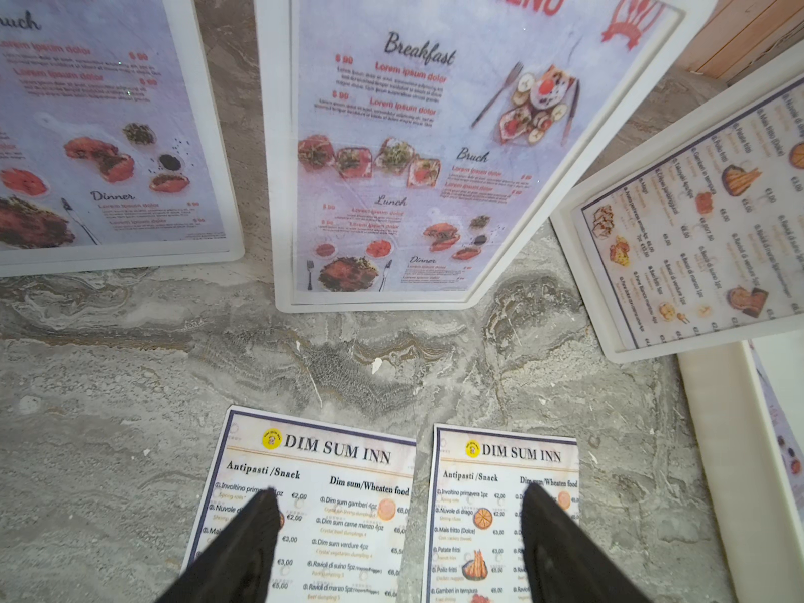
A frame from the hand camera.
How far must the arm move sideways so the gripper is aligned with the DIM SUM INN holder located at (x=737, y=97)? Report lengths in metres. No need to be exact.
0.23 m to the right.
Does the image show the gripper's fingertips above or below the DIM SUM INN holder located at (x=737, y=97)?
Below.
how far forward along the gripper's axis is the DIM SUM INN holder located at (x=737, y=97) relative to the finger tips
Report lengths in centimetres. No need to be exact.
Roughly 21 cm.
